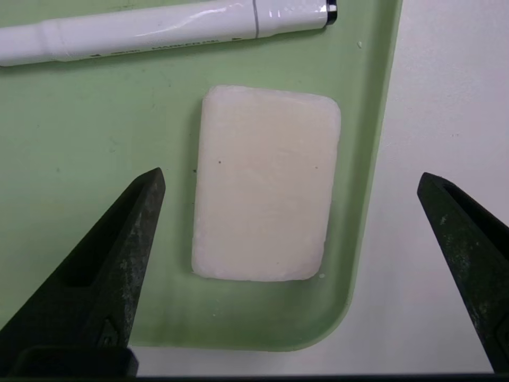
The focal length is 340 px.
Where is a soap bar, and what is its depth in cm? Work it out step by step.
Location: (265, 183)
Opposite edges: (256, 281), (273, 90)
Apparent span = sqrt((273 - 256)^2 + (281 - 90)^2) = 192 px
True span ≈ 8.4 cm
Distance = focal length * true span / apparent span = 340 * 8.4 / 192 = 14.9 cm
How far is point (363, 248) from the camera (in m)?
0.189
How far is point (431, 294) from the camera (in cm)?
19.8
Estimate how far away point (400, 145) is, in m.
0.181
